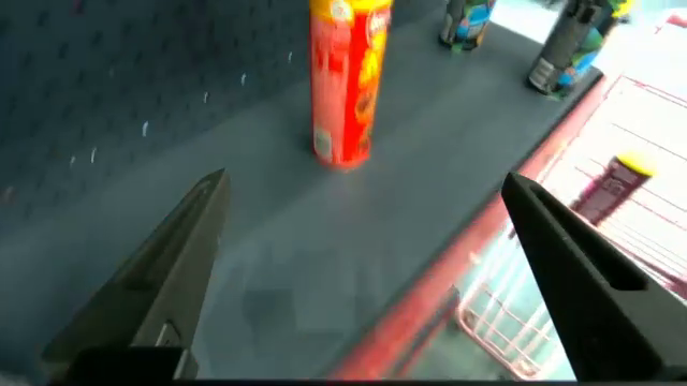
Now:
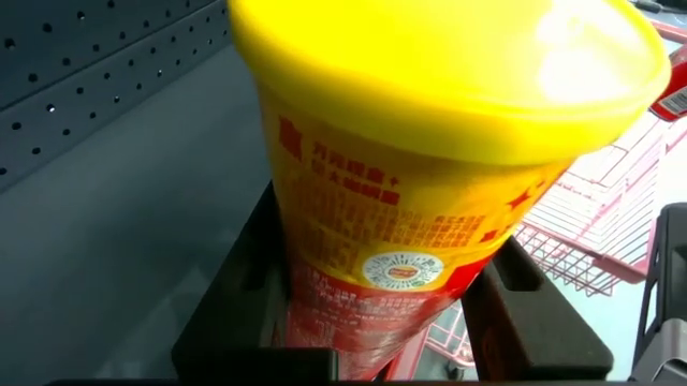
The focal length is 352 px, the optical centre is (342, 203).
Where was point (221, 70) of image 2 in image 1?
hidden
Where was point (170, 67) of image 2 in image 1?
hidden
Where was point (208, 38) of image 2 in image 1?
hidden
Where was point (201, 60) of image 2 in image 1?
hidden
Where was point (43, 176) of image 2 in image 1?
[250, 119]
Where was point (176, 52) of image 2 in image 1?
hidden
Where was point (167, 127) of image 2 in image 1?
hidden
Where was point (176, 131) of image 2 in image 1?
hidden
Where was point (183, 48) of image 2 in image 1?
hidden
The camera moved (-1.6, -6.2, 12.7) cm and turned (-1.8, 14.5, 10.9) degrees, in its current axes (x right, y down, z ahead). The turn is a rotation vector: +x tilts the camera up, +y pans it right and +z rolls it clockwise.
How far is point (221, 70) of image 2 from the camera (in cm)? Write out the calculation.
Match in image 1: hidden, so can't triangulate
Depth ≈ 35.9 cm
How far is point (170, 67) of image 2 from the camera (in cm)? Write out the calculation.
Match in image 1: hidden, so can't triangulate
Depth ≈ 33.8 cm
